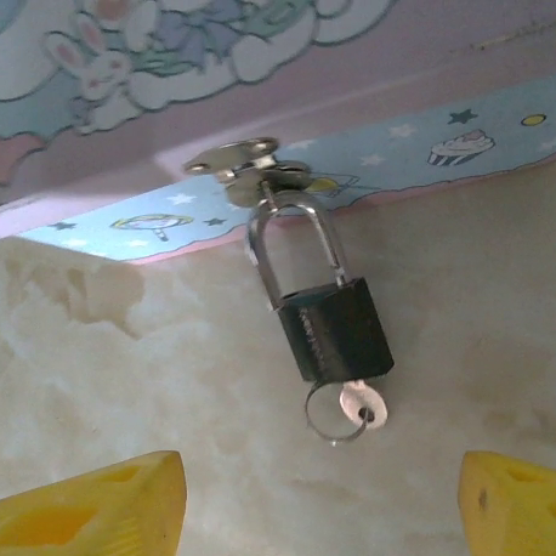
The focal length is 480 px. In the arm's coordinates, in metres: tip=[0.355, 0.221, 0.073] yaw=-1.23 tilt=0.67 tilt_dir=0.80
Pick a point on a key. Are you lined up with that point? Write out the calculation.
Key: pixel (358, 407)
Going straight down, the gripper lands at: (385, 433)
Gap right in the picture ≈ -0.008 m
Gap up in the picture ≈ 0.007 m
Picture right, in the arm's axes = (cos(yaw), sin(yaw)) = (cos(-1.23), sin(-1.23)) = (0.334, -0.942)
Picture up, in the arm's axes = (-sin(yaw), cos(yaw)) = (0.942, 0.334)
Move = gap right * picture right + gap up * picture up = -0.008 * (0.334, -0.942) + 0.007 * (0.942, 0.334) = (0.004, 0.010) m
Target = tip + move = (0.355, 0.221) + (0.004, 0.010) = (0.359, 0.231) m
Length of the move = sqrt(0.004^2 + 0.010^2) = 0.011 m
Lined up (within 0.02 m)? 0.011 < 0.02, so yes
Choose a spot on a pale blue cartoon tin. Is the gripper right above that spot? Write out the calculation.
Pale blue cartoon tin: pixel (295, 73)
Going straight down, the gripper lands at: (385, 433)
Gap right in the picture ≈ 0.000 m
Gap up in the picture ≈ 0.077 m
Picture right, in the arm's axes = (cos(yaw), sin(yaw)) = (cos(-1.23), sin(-1.23)) = (0.334, -0.942)
Picture up, in the arm's axes = (-sin(yaw), cos(yaw)) = (0.942, 0.334)
Move = gap right * picture right + gap up * picture up = 0.000 * (0.334, -0.942) + 0.077 * (0.942, 0.334) = (0.073, 0.026) m
Target = tip + move = (0.355, 0.221) + (0.073, 0.026) = (0.428, 0.247) m
Length of the move = sqrt(0.073^2 + 0.026^2) = 0.077 m
Lined up (within 0.02 m)? 0.077 >= 0.02, so no
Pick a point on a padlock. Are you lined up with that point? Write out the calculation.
Padlock: pixel (335, 328)
Going straight down, the gripper lands at: (385, 433)
Gap right in the picture ≈ -0.008 m
Gap up in the picture ≈ 0.031 m
Picture right, in the arm's axes = (cos(yaw), sin(yaw)) = (cos(-1.23), sin(-1.23)) = (0.334, -0.942)
Picture up, in the arm's axes = (-sin(yaw), cos(yaw)) = (0.942, 0.334)
Move = gap right * picture right + gap up * picture up = -0.008 * (0.334, -0.942) + 0.031 * (0.942, 0.334) = (0.027, 0.018) m
Target = tip + move = (0.355, 0.221) + (0.027, 0.018) = (0.382, 0.239) m
Length of the move = sqrt(0.027^2 + 0.018^2) = 0.032 m
Lined up (within 0.02 m)? 0.032 >= 0.02, so no
